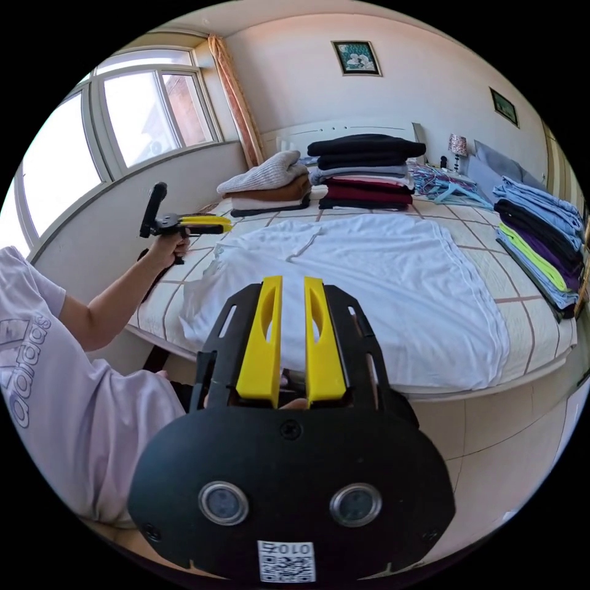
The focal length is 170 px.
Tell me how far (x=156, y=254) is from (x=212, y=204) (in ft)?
3.677

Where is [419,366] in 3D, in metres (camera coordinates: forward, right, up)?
(0.208, 0.190, -0.108)

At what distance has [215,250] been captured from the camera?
0.522 metres

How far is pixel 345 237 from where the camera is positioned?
0.418 metres

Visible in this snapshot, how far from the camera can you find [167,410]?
185mm

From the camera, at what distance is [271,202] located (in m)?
0.628

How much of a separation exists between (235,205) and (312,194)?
1.192 feet

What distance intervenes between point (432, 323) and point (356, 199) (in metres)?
0.482

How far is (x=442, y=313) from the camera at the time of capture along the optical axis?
22.8cm

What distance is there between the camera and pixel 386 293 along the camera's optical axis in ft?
0.899

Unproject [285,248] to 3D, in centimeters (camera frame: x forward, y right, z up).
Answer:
(42.7, -2.3, 11.7)

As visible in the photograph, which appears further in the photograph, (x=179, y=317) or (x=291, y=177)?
(x=291, y=177)

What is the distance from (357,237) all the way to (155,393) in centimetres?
53.9

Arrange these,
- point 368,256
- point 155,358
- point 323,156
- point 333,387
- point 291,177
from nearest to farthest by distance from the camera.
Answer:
point 333,387 < point 368,256 < point 323,156 < point 291,177 < point 155,358

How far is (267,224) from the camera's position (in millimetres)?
583

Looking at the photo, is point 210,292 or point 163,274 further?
point 163,274

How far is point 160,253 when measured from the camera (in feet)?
0.898

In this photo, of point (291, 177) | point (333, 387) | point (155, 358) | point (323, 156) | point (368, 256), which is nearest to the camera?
point (333, 387)

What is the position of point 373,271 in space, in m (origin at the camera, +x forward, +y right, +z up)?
(0.315, 0.152, 0.048)

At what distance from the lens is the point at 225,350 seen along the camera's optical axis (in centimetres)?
7.2

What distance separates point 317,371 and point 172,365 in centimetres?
132.5

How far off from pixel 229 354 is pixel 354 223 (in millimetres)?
494
